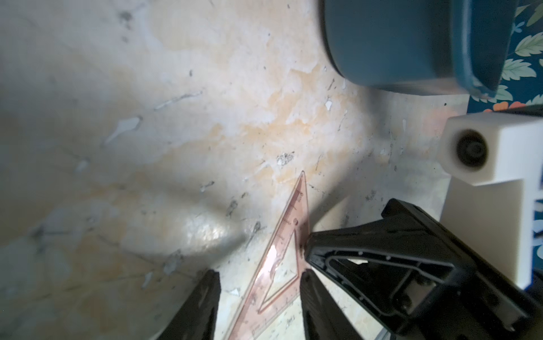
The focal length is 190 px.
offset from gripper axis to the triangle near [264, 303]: 1 millimeter right, then 36 millimeters down.
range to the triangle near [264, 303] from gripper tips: 37 millimeters.
